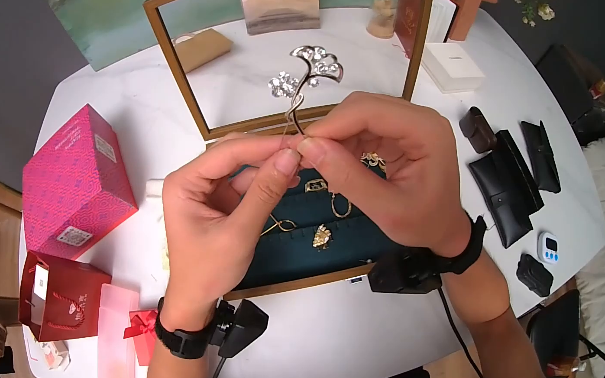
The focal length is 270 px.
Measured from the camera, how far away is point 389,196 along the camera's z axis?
0.451ft

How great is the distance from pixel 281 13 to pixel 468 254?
60.2cm

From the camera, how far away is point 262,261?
1.142ft

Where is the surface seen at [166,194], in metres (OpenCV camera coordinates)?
(-0.084, 0.002, 0.150)

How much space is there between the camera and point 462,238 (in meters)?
0.164

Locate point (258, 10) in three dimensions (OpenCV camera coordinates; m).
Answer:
(-0.092, -0.414, 0.508)

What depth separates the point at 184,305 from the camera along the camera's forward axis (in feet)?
0.520

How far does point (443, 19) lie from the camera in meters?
0.436

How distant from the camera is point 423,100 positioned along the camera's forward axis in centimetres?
49.5

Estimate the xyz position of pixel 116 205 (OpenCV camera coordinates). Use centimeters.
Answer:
(-29.0, 1.9, 34.4)

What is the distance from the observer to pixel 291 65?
503 mm

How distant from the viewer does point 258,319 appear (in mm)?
212

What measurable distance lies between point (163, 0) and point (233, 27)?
414 mm

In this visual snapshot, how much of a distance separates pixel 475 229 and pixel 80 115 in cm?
59.8

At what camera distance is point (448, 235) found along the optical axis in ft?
0.496
